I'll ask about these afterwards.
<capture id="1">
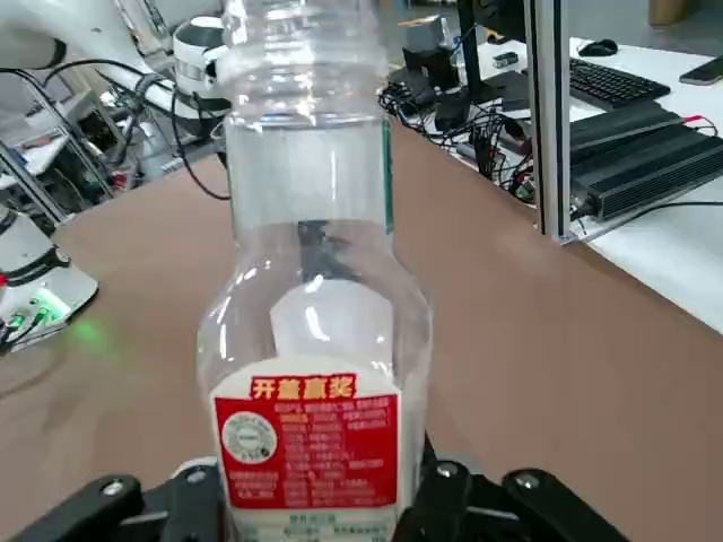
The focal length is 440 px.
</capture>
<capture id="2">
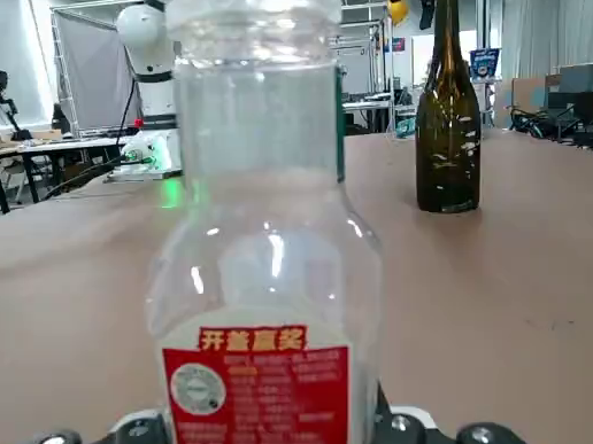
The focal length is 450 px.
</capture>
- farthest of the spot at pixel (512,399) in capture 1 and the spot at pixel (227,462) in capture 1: spot at pixel (512,399) in capture 1
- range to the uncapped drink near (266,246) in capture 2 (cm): 10.0
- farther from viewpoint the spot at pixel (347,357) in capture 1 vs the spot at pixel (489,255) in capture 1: spot at pixel (489,255) in capture 1
